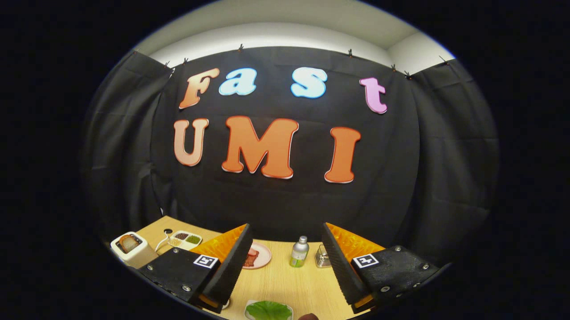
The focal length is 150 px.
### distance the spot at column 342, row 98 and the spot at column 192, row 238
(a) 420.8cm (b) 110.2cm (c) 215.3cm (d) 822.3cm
(b) 110.2cm

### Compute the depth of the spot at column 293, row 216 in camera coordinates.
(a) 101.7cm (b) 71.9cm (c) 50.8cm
(b) 71.9cm

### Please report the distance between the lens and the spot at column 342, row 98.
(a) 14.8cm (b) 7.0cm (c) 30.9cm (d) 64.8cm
(d) 64.8cm

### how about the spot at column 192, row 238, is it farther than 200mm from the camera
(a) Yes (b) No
(a) Yes

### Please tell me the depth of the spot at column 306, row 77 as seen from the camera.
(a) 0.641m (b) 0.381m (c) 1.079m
(a) 0.641m

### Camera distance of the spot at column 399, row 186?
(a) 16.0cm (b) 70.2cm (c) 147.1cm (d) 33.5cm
(b) 70.2cm

